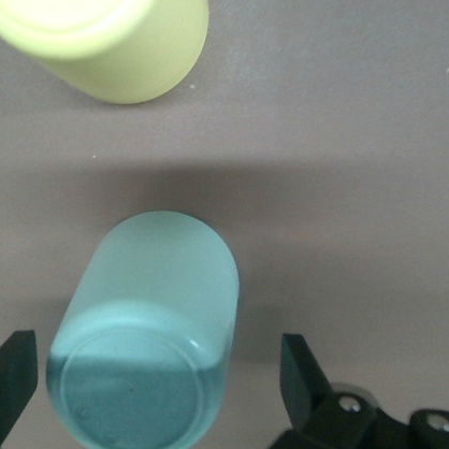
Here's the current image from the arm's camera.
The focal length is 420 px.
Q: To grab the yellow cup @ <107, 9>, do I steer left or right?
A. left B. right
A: A.
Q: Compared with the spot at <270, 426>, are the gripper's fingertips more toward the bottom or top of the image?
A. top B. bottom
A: A.
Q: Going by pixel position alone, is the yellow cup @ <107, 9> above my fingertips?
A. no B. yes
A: B.
